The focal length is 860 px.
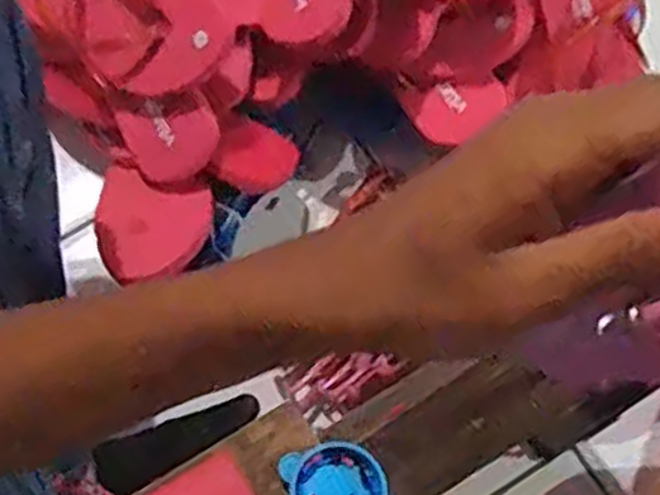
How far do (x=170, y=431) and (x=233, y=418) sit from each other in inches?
1.99

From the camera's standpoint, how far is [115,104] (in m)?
0.690

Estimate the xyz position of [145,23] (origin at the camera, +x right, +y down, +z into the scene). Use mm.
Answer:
(-143, -170, 671)

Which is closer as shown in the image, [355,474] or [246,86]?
[355,474]

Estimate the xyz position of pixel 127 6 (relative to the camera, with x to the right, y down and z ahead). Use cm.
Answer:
(-15.7, -18.3, 67.3)

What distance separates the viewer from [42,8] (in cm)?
70.2

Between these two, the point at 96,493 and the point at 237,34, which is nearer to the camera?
the point at 96,493

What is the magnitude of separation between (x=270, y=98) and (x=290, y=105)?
0.019 metres

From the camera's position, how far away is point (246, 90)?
733mm

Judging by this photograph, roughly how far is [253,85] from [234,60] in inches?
1.29

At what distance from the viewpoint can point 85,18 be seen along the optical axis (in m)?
0.682

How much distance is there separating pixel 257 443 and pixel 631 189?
1.477ft

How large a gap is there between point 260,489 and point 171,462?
0.243 ft

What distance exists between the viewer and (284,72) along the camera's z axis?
733 mm

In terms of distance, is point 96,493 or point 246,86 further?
point 246,86

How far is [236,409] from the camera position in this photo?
0.669m

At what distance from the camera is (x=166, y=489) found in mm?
616

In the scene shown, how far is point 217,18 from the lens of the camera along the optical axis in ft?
2.250

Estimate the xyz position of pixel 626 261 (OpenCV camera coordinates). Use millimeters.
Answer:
(80, 5, 247)

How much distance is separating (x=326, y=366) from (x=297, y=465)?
113mm

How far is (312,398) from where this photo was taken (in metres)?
0.727
